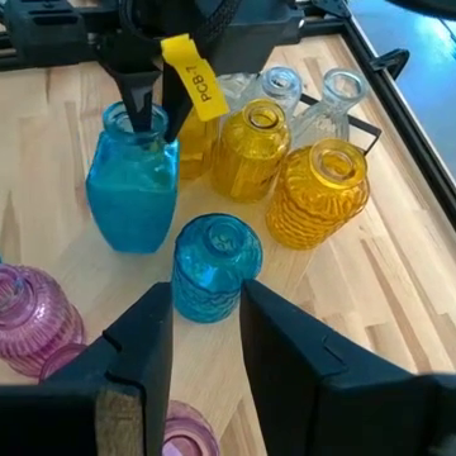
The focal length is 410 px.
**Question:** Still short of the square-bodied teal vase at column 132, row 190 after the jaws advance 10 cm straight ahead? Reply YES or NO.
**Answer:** YES

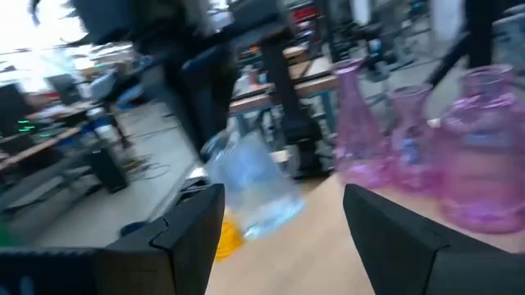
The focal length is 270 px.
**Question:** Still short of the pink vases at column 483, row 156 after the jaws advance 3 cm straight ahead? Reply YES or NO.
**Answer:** YES

